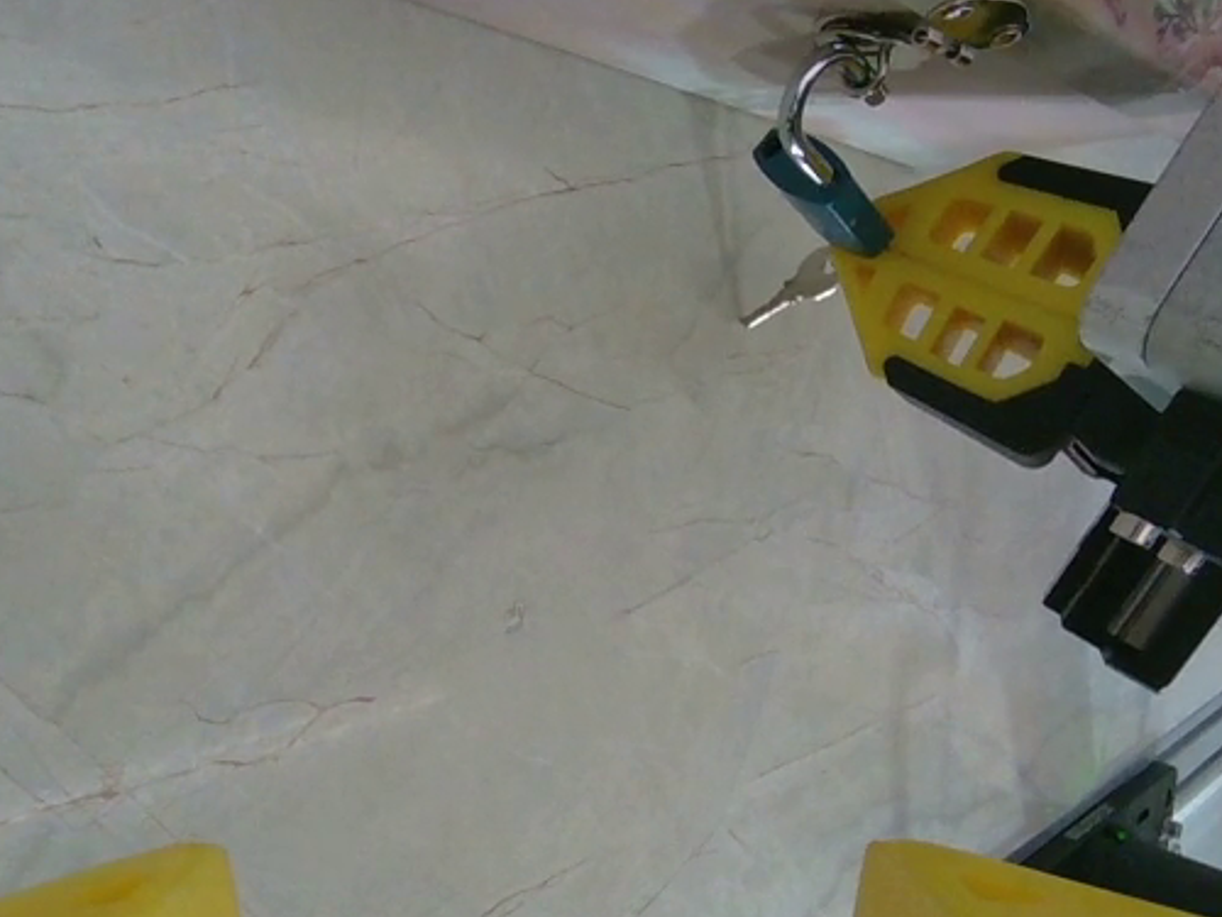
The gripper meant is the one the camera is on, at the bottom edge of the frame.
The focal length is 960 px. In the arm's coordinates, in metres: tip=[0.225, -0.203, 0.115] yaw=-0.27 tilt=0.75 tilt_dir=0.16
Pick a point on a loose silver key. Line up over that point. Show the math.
Loose silver key: at (785, 301)
Going straight down, the gripper lands at: (175, 664)
Offset right in the image ≈ 0.163 m
Offset up in the image ≈ 0.068 m
Image right, in the arm's axes = (cos(yaw), sin(yaw)) = (cos(-0.27), sin(-0.27)) = (0.964, -0.267)
Image up, in the arm's axes = (-sin(yaw), cos(yaw)) = (0.267, 0.964)
Move = offset right * image right + offset up * image up = 0.163 * (0.964, -0.267) + 0.068 * (0.267, 0.964) = (0.175, 0.022) m
Goal = tip + move = (0.225, -0.203) + (0.175, 0.022) = (0.400, -0.181) m
Length of the move = sqrt(0.175^2 + 0.022^2) = 0.176 m
Lined up to begin with (within 0.02 m)? 0.176 >= 0.02, so no
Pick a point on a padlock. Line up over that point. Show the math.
Padlock: at (822, 184)
Going straight down, the gripper lands at: (175, 664)
Offset right in the image ≈ 0.110 m
Offset up in the image ≈ 0.085 m
Image right, in the arm's axes = (cos(yaw), sin(yaw)) = (cos(-0.27), sin(-0.27)) = (0.964, -0.267)
Image up, in the arm's axes = (-sin(yaw), cos(yaw)) = (0.267, 0.964)
Move = offset right * image right + offset up * image up = 0.110 * (0.964, -0.267) + 0.085 * (0.267, 0.964) = (0.129, 0.053) m
Goal = tip + move = (0.225, -0.203) + (0.129, 0.053) = (0.354, -0.150) m
Length of the move = sqrt(0.129^2 + 0.053^2) = 0.139 m
Lined up to begin with (within 0.02 m)? 0.139 >= 0.02, so no
